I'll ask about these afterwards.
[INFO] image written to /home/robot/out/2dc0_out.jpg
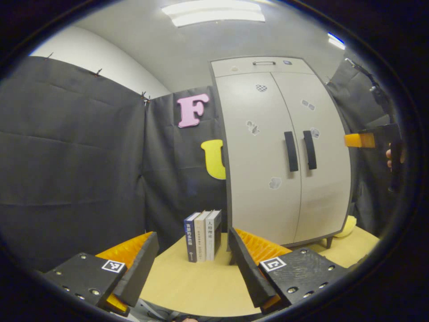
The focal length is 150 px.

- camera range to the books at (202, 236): 578 mm.
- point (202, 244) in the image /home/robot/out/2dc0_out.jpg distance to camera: 574 mm.
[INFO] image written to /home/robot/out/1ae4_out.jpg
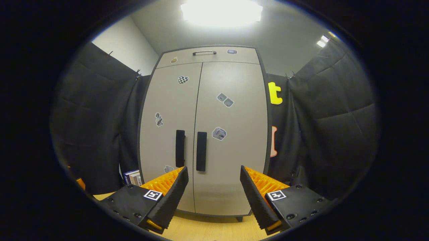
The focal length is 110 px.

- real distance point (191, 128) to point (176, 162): 148 mm.
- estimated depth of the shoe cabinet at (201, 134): 349 mm.
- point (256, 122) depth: 347 mm.
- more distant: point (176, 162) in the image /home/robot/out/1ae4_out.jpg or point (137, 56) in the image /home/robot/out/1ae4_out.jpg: Point (137, 56) in the image /home/robot/out/1ae4_out.jpg.
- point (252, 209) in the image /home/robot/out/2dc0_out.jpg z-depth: 482 mm.
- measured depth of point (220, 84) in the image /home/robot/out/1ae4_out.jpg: 385 mm.
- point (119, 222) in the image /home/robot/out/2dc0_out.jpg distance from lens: 769 mm.
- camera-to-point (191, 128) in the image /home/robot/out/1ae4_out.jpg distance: 372 mm.
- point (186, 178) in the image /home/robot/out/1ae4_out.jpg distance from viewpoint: 133 mm.
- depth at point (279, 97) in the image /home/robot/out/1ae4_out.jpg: 971 mm.
